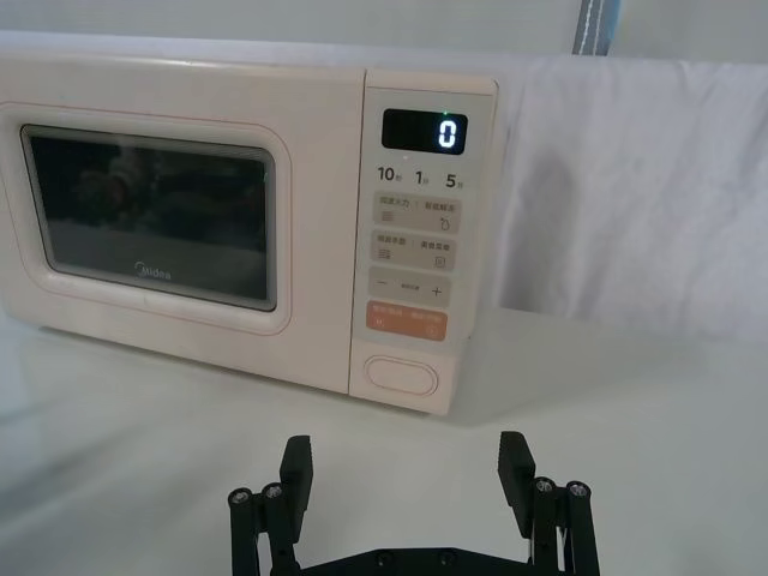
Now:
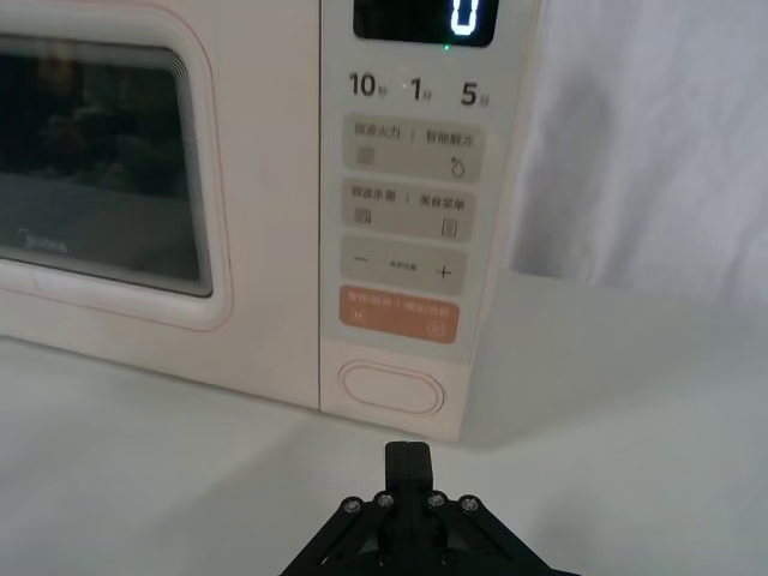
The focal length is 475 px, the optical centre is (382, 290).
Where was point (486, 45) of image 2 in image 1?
[460, 153]
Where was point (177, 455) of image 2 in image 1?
[246, 423]
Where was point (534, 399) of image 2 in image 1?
[508, 395]
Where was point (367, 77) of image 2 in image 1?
[389, 169]
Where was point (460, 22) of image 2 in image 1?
[444, 140]
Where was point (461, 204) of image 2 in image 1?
[447, 247]
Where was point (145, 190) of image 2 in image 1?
[235, 236]
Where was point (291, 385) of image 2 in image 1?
[328, 376]
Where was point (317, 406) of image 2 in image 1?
[346, 391]
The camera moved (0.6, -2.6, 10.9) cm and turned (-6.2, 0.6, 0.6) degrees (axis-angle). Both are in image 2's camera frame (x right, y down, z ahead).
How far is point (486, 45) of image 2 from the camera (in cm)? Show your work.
In image 1: (460, 153)
Lens distortion: small
Without the rotation = (460, 153) rotated by (6.2, -0.6, -0.6) degrees = (456, 95)
Parallax in y = 95 − 45 = 50 px
Pixels from centre = 95 − 290 = -195 px
Depth = (focal length × move down − pixels from centre × move ahead) / parallax = (475 × (-2.6) − (-195) × 10.9) / 50 = (-1235 − (-2125.5)) / 50 = 890.5 / 50 = 17.8 cm
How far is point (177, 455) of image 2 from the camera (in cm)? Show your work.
In image 1: (246, 423)
Lens distortion: small
Without the rotation = (246, 423) rotated by (6.2, -0.6, -0.6) degrees = (245, 371)
Parallax in y = 371 − 455 = -84 px
Pixels from centre = 371 − 290 = 81 px
Depth = (focal length × move down − pixels from centre × move ahead) / parallax = (475 × (-2.6) − 81 × 10.9) / (-84) = (-1235 − 882.9) / (-84) = -2117.9 / (-84) = 25.2 cm
